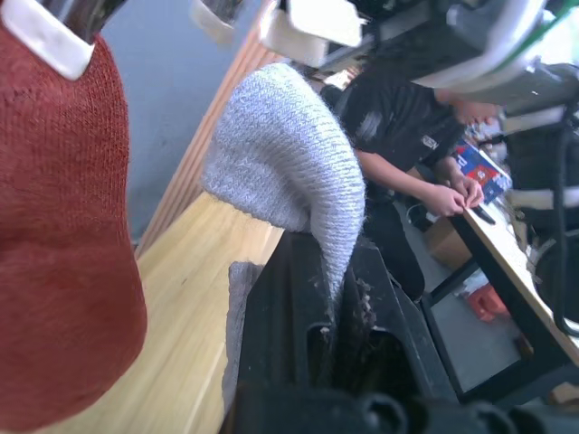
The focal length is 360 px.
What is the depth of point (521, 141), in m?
0.22
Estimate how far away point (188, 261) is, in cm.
39.7
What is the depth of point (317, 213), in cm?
7.1
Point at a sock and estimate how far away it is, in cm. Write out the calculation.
Location: (282, 163)
Edge pixels: (225, 108), (361, 224)
Span in the image = √((361 − 225)² + (224 − 108)²) = 179 px
Real span ≈ 3.7 cm
Distance = focal length × real span ÷ span in the image = 360 × 3.7 ÷ 179 = 7.4 cm
